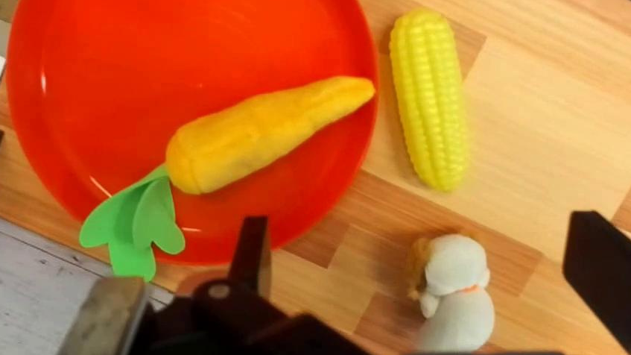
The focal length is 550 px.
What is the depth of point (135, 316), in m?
0.103
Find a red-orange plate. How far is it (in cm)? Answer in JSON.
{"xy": [190, 13], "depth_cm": 27.9}
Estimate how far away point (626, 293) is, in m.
0.131
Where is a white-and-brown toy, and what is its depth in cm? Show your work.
Location: (448, 274)
Endpoints: (412, 298), (485, 289)
Apparent span = √((485 - 412)² + (298 - 289)²) = 74 px
Real span ≈ 3.8 cm
Depth = focal length · real span / apparent span = 550 · 3.8 / 74 = 28.2 cm
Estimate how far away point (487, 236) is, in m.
0.308
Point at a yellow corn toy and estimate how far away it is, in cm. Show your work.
Location: (428, 80)
Endpoints: (416, 9), (446, 190)
Apparent span = √((446 - 416)² + (190 - 9)²) = 183 px
Real span ≈ 9.0 cm
Depth = focal length · real span / apparent span = 550 · 9.0 / 183 = 27.0 cm
